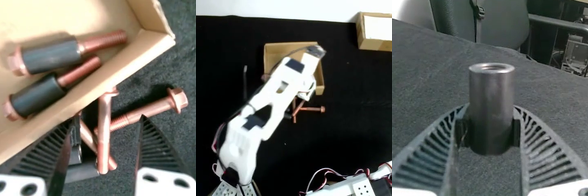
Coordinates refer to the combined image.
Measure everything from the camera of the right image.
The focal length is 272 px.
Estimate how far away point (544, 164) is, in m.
0.093
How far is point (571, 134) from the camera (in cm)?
31.8
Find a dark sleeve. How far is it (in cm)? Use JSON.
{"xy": [491, 98], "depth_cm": 11.8}
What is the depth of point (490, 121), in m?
0.120
